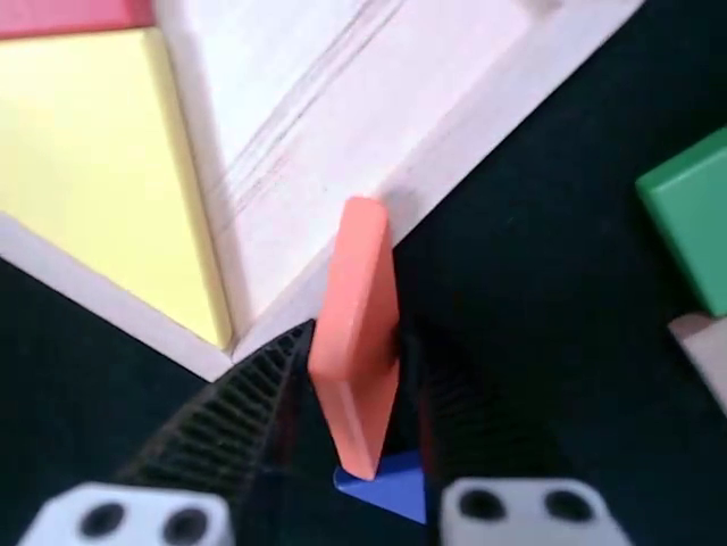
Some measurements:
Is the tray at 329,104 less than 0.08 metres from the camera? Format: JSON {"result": false}
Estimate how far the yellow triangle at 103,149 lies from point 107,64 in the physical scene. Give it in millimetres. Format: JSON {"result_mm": 16}
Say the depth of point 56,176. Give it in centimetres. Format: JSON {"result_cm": 10.4}
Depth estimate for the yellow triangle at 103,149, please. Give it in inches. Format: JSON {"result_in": 4.0}
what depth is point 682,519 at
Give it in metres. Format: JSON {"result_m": 0.154}
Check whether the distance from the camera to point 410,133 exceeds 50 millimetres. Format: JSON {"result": true}
